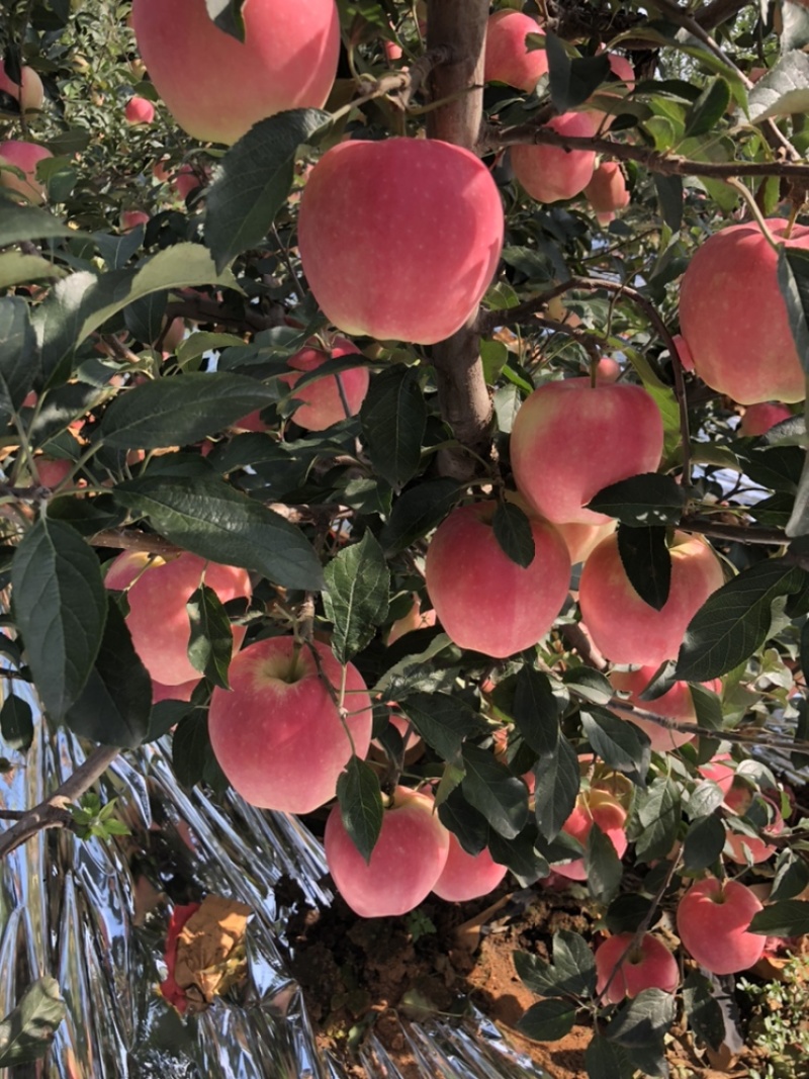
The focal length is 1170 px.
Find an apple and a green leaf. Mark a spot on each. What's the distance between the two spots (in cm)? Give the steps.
Apple: pixel (399, 238), depth ≈ 47.7 cm
Green leaf: pixel (225, 528), depth ≈ 45.6 cm
Offset across the image ≈ 13.7 cm
Depth offset = 47.7 - 45.6 = 2.1 cm
Total distance = √(offset across the image² + depth offset²) = √(13.7² + 2.1²) = 13.9 cm
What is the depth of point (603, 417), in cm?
57.6
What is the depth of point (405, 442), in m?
0.589
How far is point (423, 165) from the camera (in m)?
0.472
